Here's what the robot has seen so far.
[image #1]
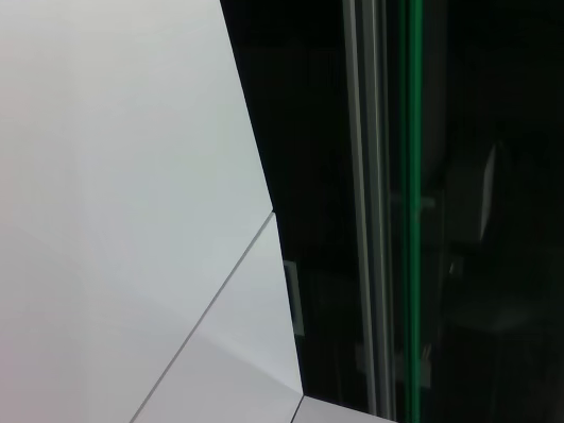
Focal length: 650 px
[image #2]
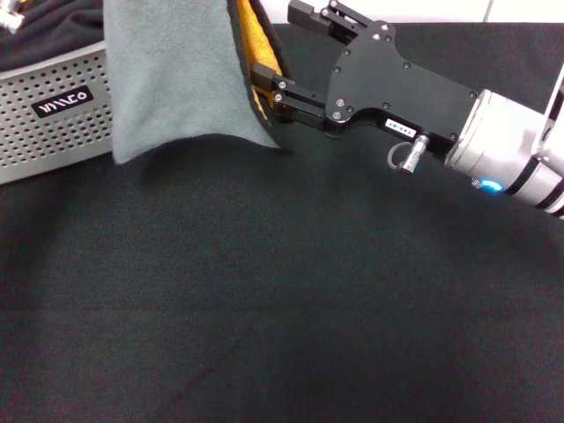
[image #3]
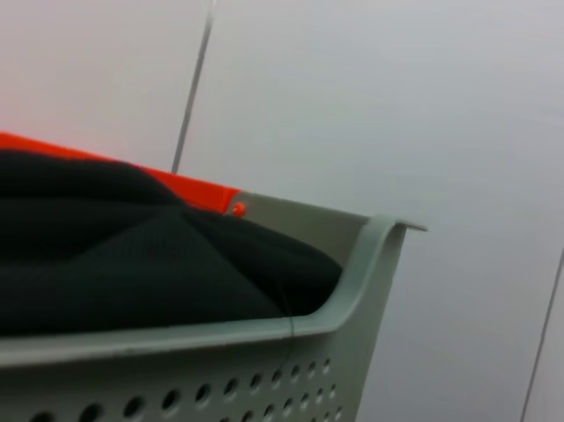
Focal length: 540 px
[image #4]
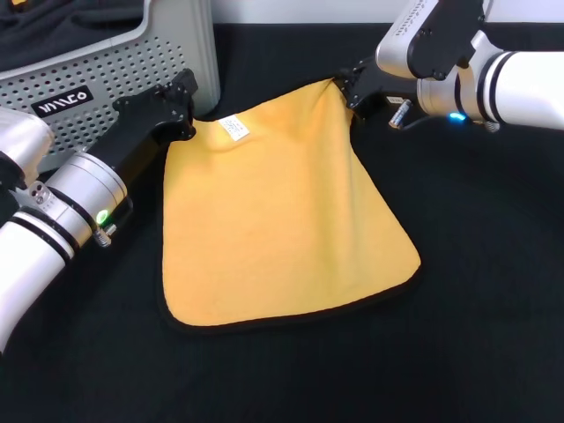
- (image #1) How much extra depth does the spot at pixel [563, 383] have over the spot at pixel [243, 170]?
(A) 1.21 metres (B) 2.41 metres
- (B)
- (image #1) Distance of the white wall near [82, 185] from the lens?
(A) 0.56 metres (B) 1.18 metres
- (A)
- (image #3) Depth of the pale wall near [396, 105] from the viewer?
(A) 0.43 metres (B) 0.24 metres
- (A)
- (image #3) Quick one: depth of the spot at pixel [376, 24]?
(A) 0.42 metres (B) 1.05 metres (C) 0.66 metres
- (A)
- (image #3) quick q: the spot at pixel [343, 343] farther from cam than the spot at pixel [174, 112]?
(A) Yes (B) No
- (B)
